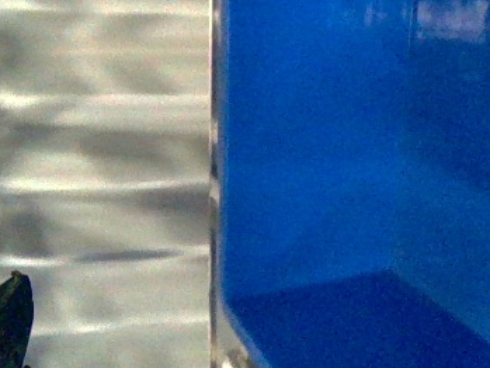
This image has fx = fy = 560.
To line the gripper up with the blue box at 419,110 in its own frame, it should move 15.1cm to the right and 12.9cm down.
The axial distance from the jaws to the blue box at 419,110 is 37.6cm.
